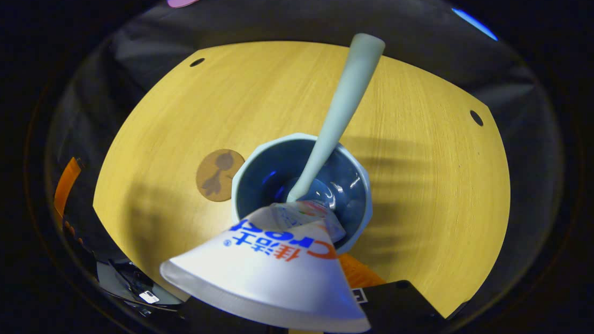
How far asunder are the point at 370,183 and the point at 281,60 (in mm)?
379

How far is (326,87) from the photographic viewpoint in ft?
0.972

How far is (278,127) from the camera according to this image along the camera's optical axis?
264 mm

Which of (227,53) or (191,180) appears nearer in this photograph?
(191,180)

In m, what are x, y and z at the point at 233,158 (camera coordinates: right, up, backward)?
(-0.096, 0.015, -0.246)

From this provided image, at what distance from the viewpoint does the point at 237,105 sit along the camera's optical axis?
0.292 metres

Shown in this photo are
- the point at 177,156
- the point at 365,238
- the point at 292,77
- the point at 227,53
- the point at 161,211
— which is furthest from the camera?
the point at 227,53

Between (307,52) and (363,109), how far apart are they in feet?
0.887

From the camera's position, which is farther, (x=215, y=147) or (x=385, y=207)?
(x=215, y=147)

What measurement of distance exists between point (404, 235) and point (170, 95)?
625 mm

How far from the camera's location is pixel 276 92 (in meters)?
0.298

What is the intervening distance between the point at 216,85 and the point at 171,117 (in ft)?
0.437

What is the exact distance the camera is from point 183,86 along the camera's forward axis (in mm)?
347

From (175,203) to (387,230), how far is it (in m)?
0.324

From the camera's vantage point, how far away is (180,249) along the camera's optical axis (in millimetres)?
194

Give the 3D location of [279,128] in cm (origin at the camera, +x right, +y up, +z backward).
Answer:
(-2.8, 6.8, -26.3)

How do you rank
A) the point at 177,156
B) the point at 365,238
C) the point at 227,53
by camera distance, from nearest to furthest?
the point at 365,238, the point at 177,156, the point at 227,53

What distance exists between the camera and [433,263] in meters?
0.156

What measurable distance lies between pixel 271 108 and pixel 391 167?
0.736 feet

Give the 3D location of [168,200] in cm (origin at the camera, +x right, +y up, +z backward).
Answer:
(-22.0, -6.3, -22.5)

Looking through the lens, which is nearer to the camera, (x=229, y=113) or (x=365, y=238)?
(x=365, y=238)

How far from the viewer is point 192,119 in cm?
28.9

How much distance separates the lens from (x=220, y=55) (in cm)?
40.4
